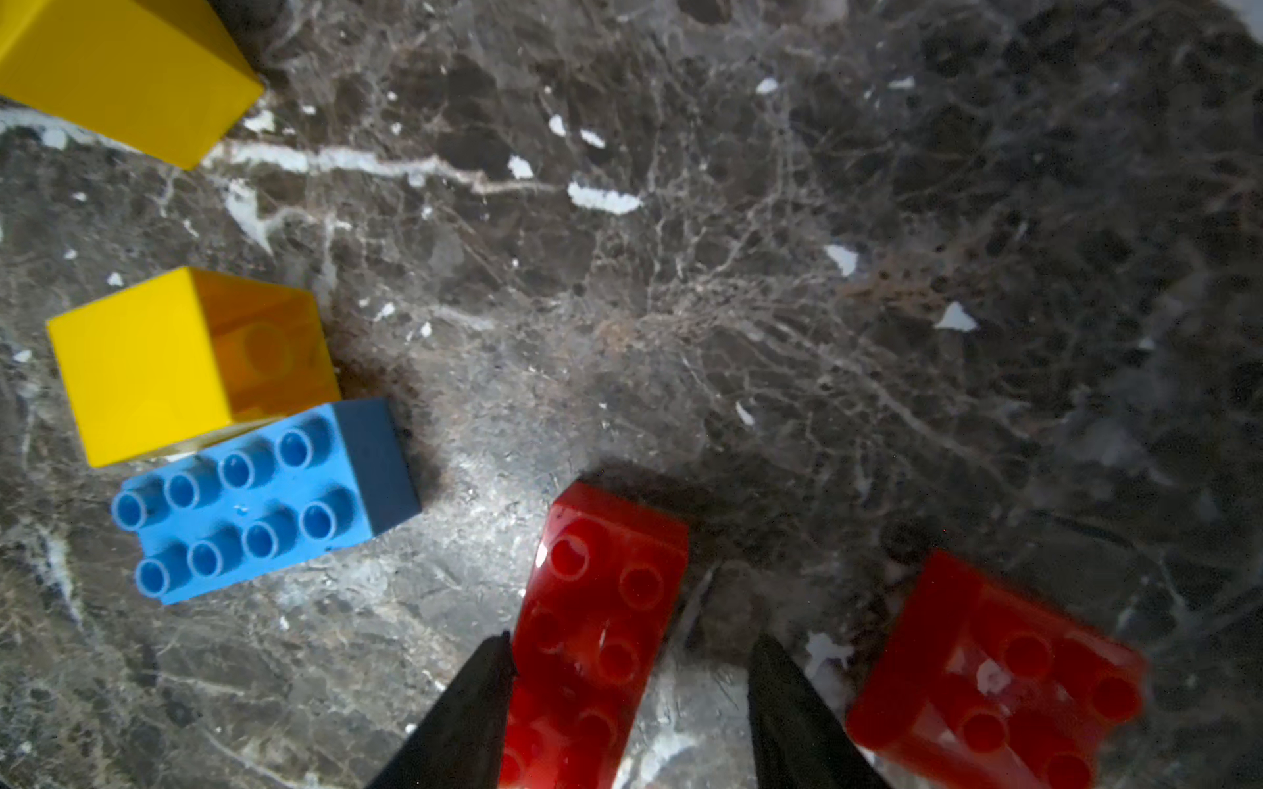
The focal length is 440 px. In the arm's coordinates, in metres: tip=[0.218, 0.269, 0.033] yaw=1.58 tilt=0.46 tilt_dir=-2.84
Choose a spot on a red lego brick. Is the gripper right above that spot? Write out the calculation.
Red lego brick: at (600, 615)
Where the gripper would land: (628, 658)
Offset right in the picture ≈ -0.005 m
Offset up in the picture ≈ 0.008 m
Picture right, in the arm's axes = (cos(yaw), sin(yaw)) = (cos(1.58), sin(1.58)) = (-0.009, 1.000)
Picture up, in the arm's axes = (-sin(yaw), cos(yaw)) = (-1.000, -0.009)
Move = offset right × picture right + offset up × picture up = -0.005 × (-0.009, 1.000) + 0.008 × (-1.000, -0.009) = (-0.008, -0.005) m
New position = tip + move = (0.218, 0.269) + (-0.008, -0.005) = (0.210, 0.264) m
Length of the move = √((-0.008)² + (-0.005)²) = 0.009 m
Lined up (within 0.02 m)? 0.009 < 0.02, so yes
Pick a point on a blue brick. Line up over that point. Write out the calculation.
Blue brick: at (267, 498)
Where the gripper would land: (628, 658)
Offset right in the picture ≈ -0.087 m
Offset up in the picture ≈ 0.029 m
Picture right, in the arm's axes = (cos(yaw), sin(yaw)) = (cos(1.58), sin(1.58)) = (-0.009, 1.000)
Picture up, in the arm's axes = (-sin(yaw), cos(yaw)) = (-1.000, -0.009)
Move = offset right × picture right + offset up × picture up = -0.087 × (-0.009, 1.000) + 0.029 × (-1.000, -0.009) = (-0.028, -0.087) m
New position = tip + move = (0.218, 0.269) + (-0.028, -0.087) = (0.190, 0.182) m
Length of the move = √((-0.028)² + (-0.087)²) = 0.091 m
Lined up before the move (within 0.02 m)? 0.091 ≥ 0.02, so no
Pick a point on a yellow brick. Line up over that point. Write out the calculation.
Yellow brick: at (185, 362)
Where the gripper would land: (628, 658)
Offset right in the picture ≈ -0.090 m
Offset up in the picture ≈ 0.058 m
Picture right, in the arm's axes = (cos(yaw), sin(yaw)) = (cos(1.58), sin(1.58)) = (-0.009, 1.000)
Picture up, in the arm's axes = (-sin(yaw), cos(yaw)) = (-1.000, -0.009)
Move = offset right × picture right + offset up × picture up = -0.090 × (-0.009, 1.000) + 0.058 × (-1.000, -0.009) = (-0.057, -0.091) m
New position = tip + move = (0.218, 0.269) + (-0.057, -0.091) = (0.161, 0.178) m
Length of the move = √((-0.057)² + (-0.091)²) = 0.107 m
Lined up before the move (within 0.02 m)? 0.107 ≥ 0.02, so no
